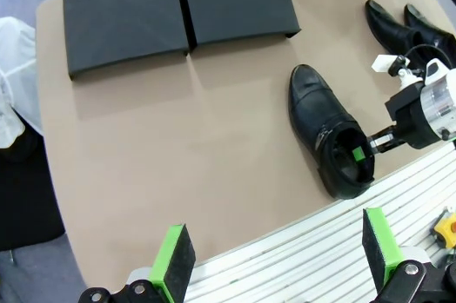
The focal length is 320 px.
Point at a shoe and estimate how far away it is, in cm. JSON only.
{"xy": [327, 129], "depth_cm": 52.6}
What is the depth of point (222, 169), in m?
0.534
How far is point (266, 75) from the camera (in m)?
0.620
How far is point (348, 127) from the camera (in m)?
0.522
